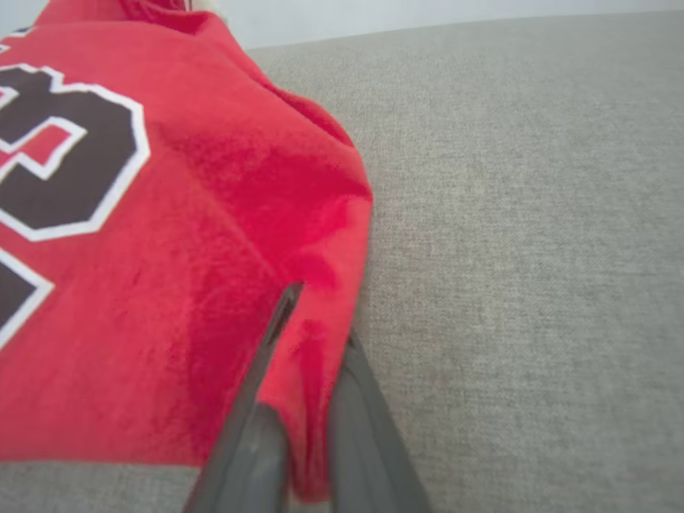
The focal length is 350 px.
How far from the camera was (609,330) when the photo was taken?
0.10 meters

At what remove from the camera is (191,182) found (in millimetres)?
98

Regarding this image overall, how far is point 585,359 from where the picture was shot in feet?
0.31

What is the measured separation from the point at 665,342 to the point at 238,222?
127mm

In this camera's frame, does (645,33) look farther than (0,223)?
Yes

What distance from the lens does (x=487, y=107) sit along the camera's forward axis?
17.4cm

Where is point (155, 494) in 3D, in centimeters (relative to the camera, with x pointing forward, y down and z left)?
(8.8, 6.7, 5.2)

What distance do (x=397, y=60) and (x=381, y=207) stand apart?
0.14 meters

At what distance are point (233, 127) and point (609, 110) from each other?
0.16 m

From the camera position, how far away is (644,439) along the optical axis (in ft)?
0.27

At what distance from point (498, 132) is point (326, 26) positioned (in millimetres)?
367

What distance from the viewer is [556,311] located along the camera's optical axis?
0.10m

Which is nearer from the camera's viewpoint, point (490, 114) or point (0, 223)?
point (0, 223)

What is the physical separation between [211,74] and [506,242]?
0.11 metres

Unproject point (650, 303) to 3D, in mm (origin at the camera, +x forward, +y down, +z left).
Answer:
(102, 14, -91)

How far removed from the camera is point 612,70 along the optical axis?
18.5cm

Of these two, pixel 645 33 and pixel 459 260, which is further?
pixel 645 33

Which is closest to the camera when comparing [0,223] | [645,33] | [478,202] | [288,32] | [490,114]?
[0,223]

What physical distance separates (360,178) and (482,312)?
62mm

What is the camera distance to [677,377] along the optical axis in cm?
9.0

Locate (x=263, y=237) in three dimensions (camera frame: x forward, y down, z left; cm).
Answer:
(11.0, -0.6, 2.5)

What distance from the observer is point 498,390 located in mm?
93

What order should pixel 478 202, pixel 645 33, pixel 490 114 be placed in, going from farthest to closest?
pixel 645 33
pixel 490 114
pixel 478 202
